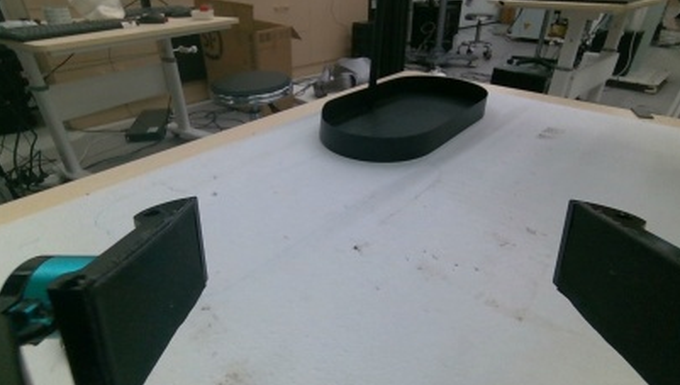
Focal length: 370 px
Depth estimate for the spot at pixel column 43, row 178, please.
162.8 cm.
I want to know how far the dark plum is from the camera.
Not in frame.
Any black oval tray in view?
Yes.
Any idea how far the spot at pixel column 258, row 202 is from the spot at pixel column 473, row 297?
20.1 cm.
